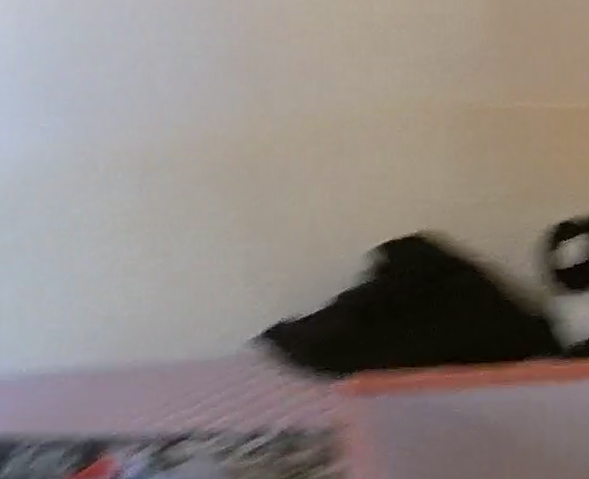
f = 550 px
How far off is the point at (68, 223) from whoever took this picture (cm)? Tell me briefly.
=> In this image, the depth of the point at (68, 223) is roughly 77.1 centimeters.
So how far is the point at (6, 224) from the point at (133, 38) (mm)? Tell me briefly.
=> Measured in 3D, the distance from the point at (6, 224) to the point at (133, 38) is 357 millimeters.
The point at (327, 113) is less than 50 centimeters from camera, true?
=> no
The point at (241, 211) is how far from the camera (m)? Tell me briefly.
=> Seen from the camera, the point at (241, 211) lies at a depth of 0.744 meters.
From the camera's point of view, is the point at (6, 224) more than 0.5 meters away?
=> yes
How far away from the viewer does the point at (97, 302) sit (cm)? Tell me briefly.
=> The depth of the point at (97, 302) is 80.1 centimeters.
